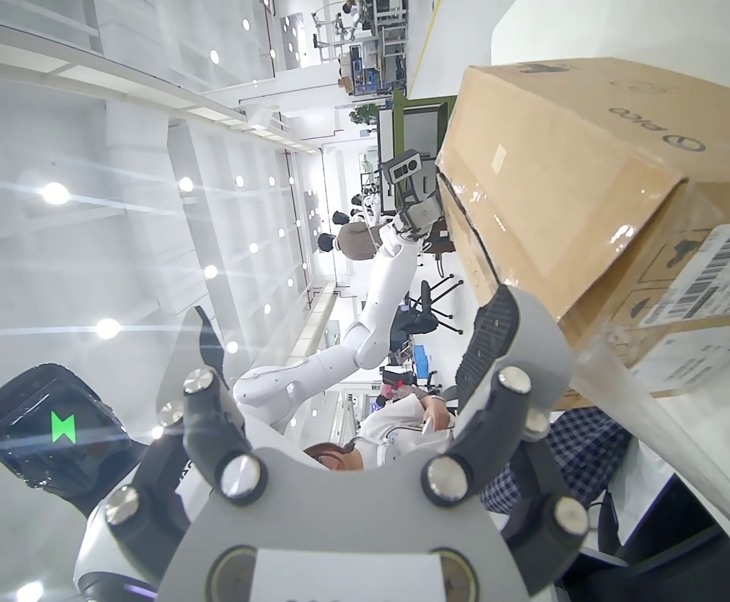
Prompt: Determine the distance from the spot at pixel [442, 25] to the spot at pixel [362, 342]. Report lengths in meters.
Response: Around 3.92 m.

Prompt: Determine the distance from the spot at pixel [232, 36] to the spot at pixel [201, 411]. Report lengths in meters.
Response: Around 7.79 m.

Prompt: Determine the distance from the spot at pixel [457, 74] to the spot at pixel [177, 9]. Report lengths in meters.
Response: Around 4.95 m.

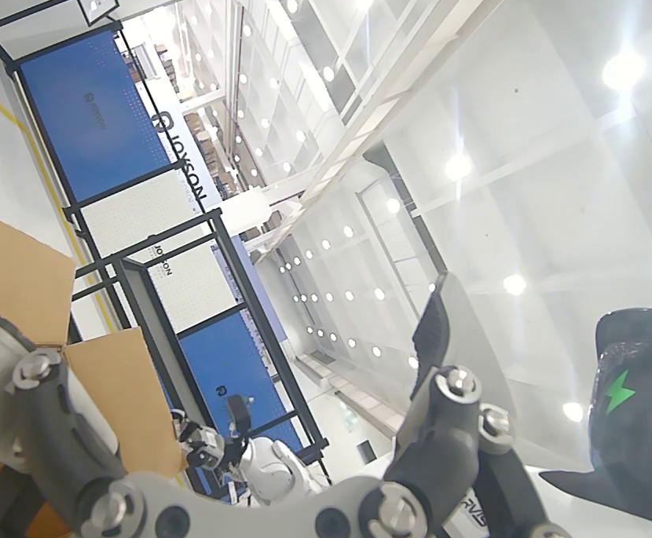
Prompt: Determine the distance from the spot at pixel [344, 183] to the spot at pixel [407, 71]. Report lengths in meters.
Response: Around 2.10 m.

Prompt: Determine the distance from the spot at pixel [269, 138] to the spot at pixel [144, 147]. Report lengths in meters.
Response: Around 3.15 m.

Prompt: Determine the distance from the spot at pixel [368, 415] to the spot at pixel [338, 335]. Report lengths in meters.
Response: Around 1.36 m.

